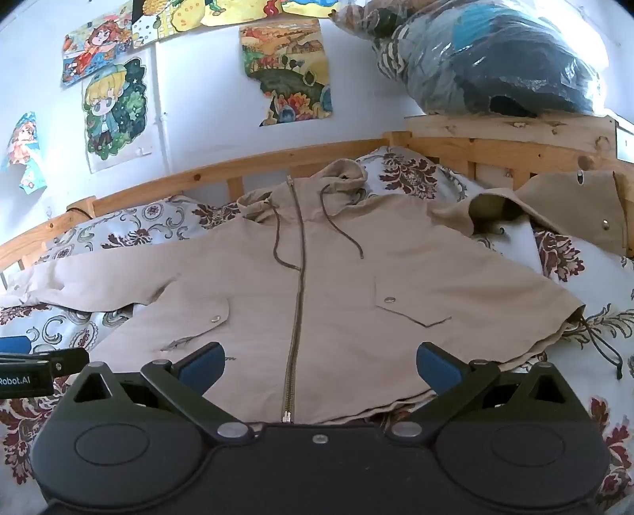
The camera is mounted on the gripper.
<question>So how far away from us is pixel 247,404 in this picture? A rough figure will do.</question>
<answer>I'd say 0.28 m.</answer>
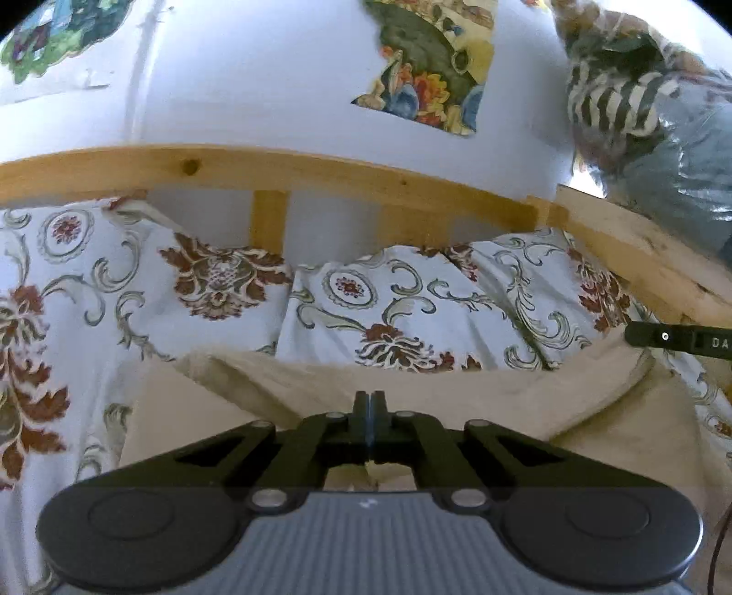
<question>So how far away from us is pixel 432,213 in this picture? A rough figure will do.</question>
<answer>I'd say 0.51 m.</answer>
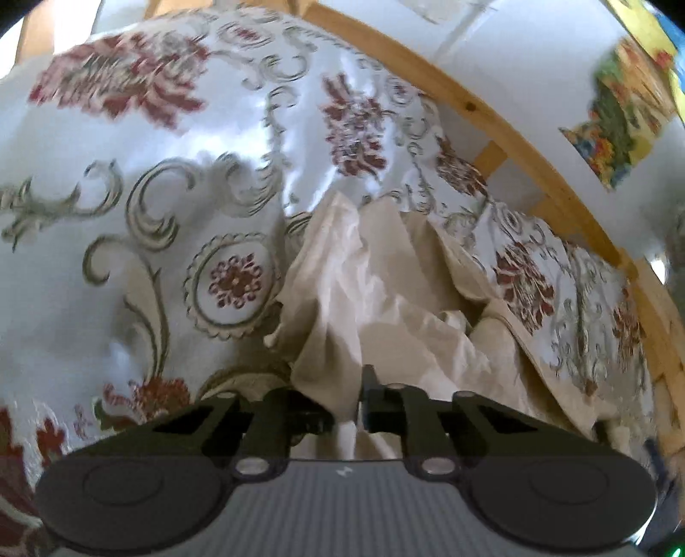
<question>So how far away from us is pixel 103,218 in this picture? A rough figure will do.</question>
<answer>I'd say 0.13 m.</answer>
